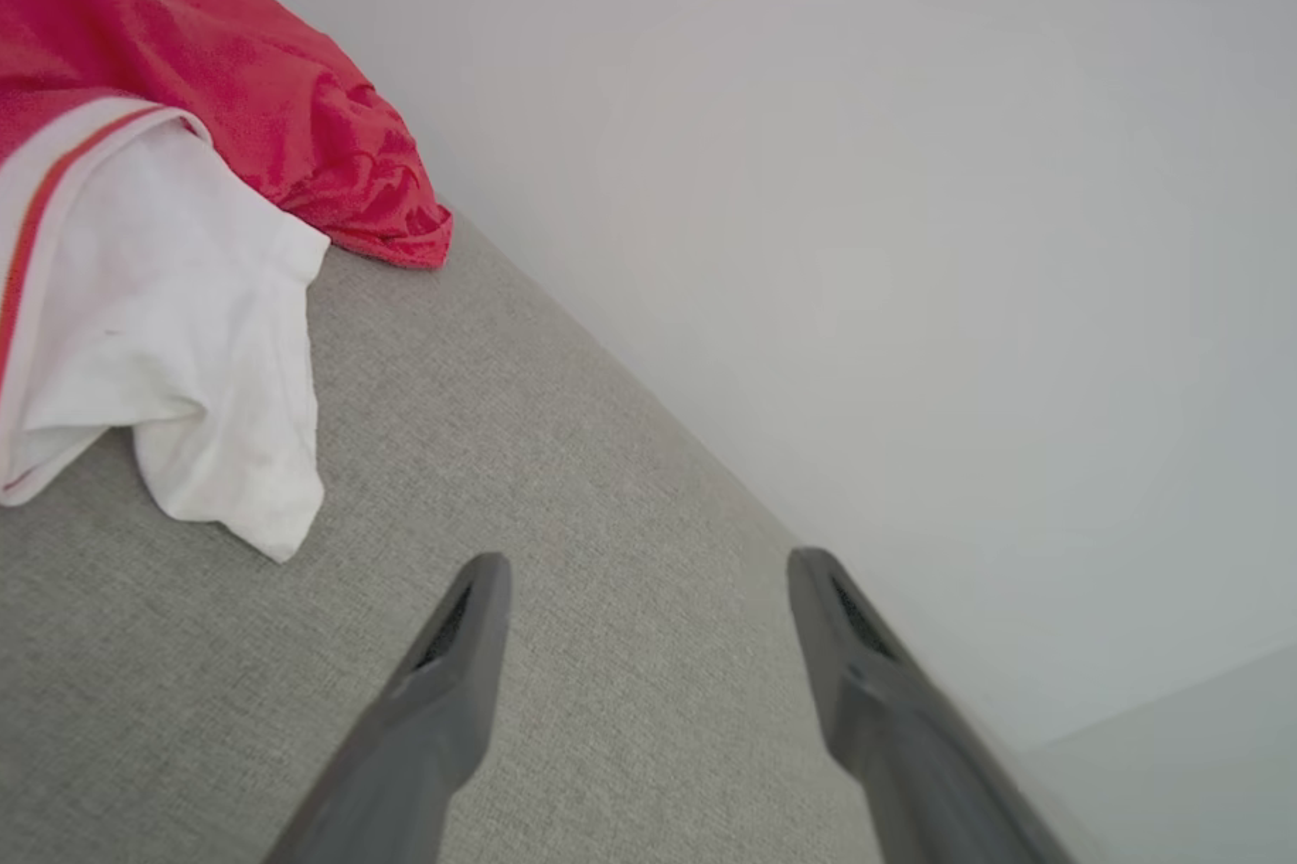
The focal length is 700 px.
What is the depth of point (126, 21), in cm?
20.6
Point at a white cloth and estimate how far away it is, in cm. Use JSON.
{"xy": [174, 332], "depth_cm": 16.5}
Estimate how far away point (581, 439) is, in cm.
33.3
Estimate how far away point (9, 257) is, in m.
0.16
